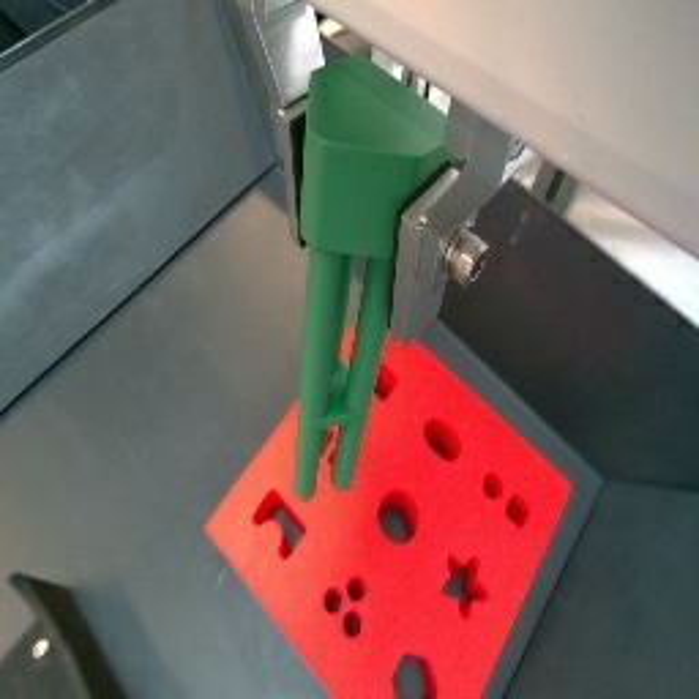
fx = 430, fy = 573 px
Query: distance from camera to the spot at pixel (124, 309)?
Result: 19.6 in
Query: What's nearer the camera in this picture, the spot at pixel (656, 320) or the spot at pixel (39, 552)?
Result: the spot at pixel (656, 320)
Query: Please report the distance between the lens and the spot at pixel (550, 582).
Result: 15.5 in
Query: Guess how far the spot at pixel (124, 432) is from the lens.
Result: 17.4 in
